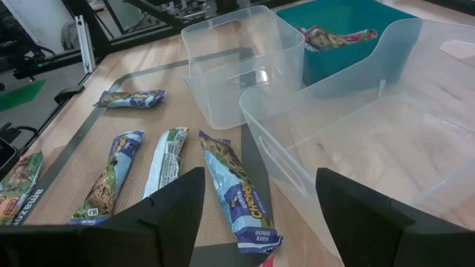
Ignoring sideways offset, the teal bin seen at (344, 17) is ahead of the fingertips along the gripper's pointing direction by 35 centimeters.
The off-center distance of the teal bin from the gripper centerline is 16 centimeters right.
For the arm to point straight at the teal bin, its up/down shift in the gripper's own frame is 10 centimeters up.
